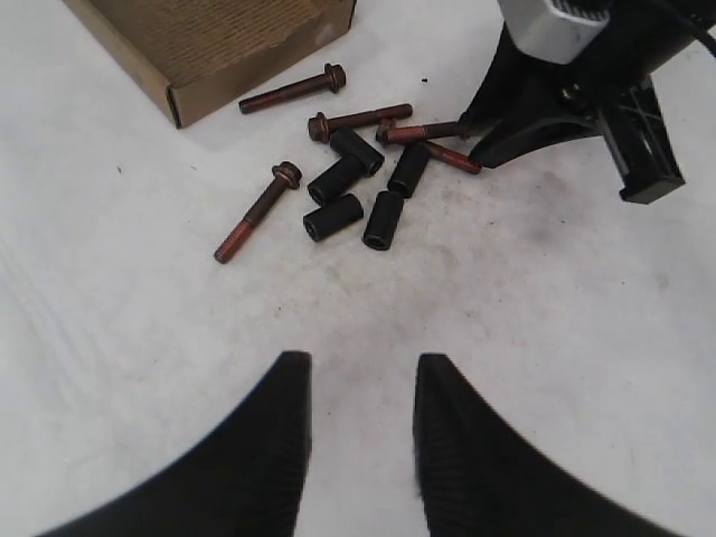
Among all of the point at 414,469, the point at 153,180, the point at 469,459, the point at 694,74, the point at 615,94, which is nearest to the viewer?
the point at 469,459

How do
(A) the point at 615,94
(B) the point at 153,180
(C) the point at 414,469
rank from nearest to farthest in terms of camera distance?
(A) the point at 615,94 < (C) the point at 414,469 < (B) the point at 153,180

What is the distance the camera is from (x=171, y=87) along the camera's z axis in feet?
1.04

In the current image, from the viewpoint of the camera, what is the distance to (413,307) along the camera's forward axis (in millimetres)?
327

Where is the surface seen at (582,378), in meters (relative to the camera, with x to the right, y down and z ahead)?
(0.130, 0.078, 0.323)

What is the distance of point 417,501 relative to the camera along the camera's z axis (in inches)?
11.22

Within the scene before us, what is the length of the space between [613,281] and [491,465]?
312 millimetres

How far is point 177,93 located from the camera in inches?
12.65

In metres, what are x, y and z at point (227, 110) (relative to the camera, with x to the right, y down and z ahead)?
(-0.086, -0.088, 0.364)

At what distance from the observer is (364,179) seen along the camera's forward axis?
0.36 meters

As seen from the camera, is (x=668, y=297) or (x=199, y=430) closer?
(x=199, y=430)

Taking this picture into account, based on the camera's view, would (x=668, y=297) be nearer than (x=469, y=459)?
No

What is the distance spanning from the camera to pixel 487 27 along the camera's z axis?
0.43 meters

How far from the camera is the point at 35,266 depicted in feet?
1.00

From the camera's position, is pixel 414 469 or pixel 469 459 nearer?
pixel 469 459

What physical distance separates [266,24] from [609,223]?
27.4 centimetres

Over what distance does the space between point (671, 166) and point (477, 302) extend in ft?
0.43

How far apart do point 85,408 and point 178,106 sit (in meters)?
0.17

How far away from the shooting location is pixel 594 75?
25.3 centimetres

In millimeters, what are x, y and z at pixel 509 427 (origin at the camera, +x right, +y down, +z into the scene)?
(24, 29, 88)

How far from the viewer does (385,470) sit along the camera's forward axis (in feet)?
0.95

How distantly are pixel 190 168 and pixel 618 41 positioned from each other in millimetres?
243

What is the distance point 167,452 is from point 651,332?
0.29 meters
